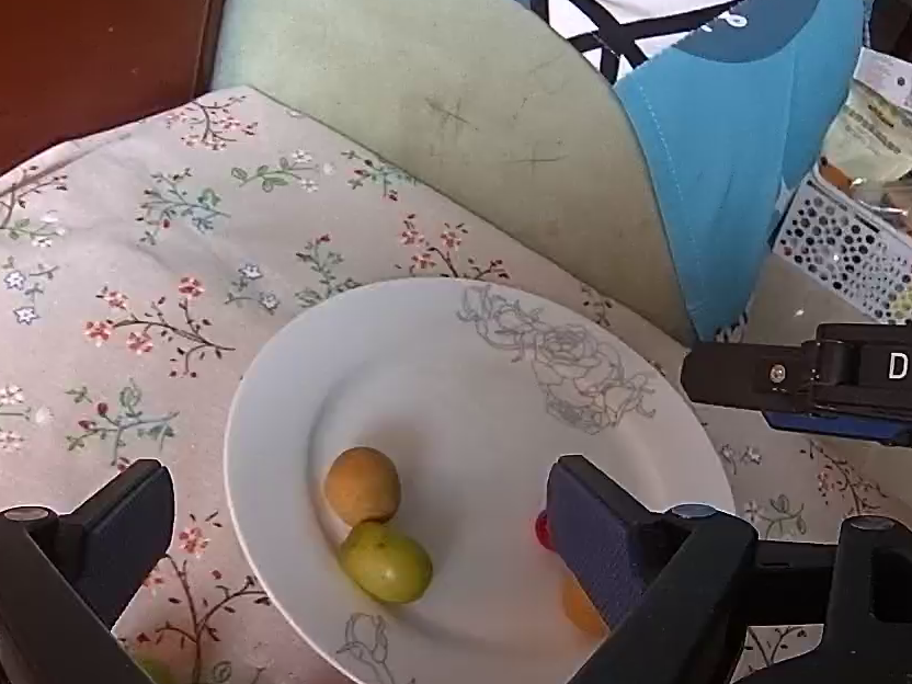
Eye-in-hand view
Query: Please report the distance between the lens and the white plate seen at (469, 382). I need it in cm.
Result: 33.9 cm.
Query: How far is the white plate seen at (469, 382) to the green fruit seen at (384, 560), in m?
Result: 0.109 m.
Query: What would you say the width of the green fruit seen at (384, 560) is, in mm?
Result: 30 mm.
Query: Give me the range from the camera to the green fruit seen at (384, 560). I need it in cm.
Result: 24.7 cm.
